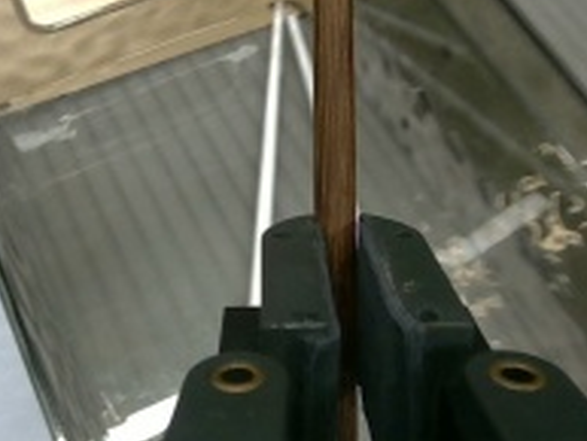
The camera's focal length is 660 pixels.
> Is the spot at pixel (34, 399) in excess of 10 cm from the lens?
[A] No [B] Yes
[B]
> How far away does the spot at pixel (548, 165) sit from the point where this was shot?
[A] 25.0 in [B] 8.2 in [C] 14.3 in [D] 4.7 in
[B]
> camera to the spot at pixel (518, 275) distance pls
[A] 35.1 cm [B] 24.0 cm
[B]
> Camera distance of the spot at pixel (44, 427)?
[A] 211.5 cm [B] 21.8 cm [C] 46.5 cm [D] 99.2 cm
[B]
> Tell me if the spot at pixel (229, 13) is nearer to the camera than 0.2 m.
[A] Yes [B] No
[B]
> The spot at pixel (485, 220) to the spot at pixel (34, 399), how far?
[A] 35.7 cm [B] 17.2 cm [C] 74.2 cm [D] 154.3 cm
[B]
